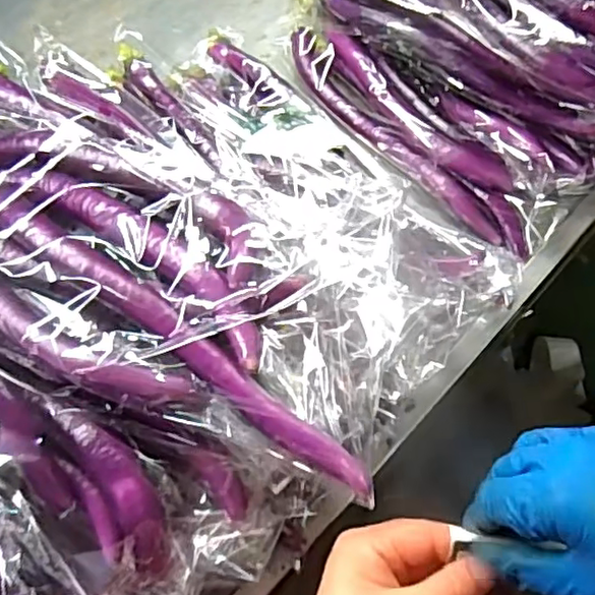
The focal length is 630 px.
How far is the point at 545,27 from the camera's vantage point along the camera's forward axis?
49.7 centimetres

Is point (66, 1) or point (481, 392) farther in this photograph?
point (481, 392)

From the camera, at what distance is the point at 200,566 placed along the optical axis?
1.162ft

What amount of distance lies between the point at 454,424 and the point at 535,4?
79.7cm

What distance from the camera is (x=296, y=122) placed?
1.950 feet

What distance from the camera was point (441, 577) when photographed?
31.2 cm

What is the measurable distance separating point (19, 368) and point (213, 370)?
0.362 feet

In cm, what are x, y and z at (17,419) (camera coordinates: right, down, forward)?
(-14.5, 6.2, 33.5)

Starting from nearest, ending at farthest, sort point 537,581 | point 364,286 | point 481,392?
point 537,581 < point 364,286 < point 481,392

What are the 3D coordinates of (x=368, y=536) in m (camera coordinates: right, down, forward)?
(0.036, 0.119, 0.328)

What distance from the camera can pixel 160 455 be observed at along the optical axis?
356 mm

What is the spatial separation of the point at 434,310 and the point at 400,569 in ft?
0.69

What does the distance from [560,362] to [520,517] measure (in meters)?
1.14

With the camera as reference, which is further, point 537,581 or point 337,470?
point 337,470

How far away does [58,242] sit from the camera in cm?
35.1

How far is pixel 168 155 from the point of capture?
47.3 cm

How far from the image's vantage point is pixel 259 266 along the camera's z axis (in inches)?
13.60

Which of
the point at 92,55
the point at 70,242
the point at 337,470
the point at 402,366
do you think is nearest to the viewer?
the point at 337,470

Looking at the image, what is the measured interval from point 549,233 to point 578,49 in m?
0.16

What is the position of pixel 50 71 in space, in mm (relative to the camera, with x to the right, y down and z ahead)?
(-188, -172, 464)

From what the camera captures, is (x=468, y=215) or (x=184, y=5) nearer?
(x=468, y=215)

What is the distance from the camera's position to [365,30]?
2.002 ft

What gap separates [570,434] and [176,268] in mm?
218
